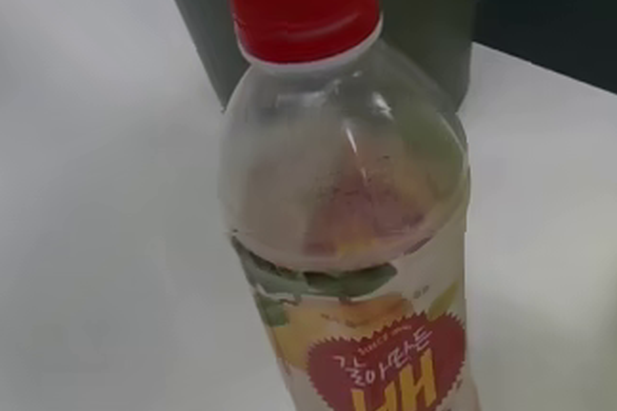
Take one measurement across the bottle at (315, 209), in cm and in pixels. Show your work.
True size: about 6.0 cm
Edges: (224, 214), (466, 202)
Apparent size = sqrt((466 - 224)^2 + (214 - 202)^2) = 242 px
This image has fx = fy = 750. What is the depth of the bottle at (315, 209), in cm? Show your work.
Distance = focal length * true size / apparent size = 750 * 6.0 / 242 = 18.6 cm
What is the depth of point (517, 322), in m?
0.334
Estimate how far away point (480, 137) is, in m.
0.426
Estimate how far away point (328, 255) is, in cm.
17.6
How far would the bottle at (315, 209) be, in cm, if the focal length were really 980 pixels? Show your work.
Distance = focal length * true size / apparent size = 980 * 6.0 / 242 = 24.3 cm
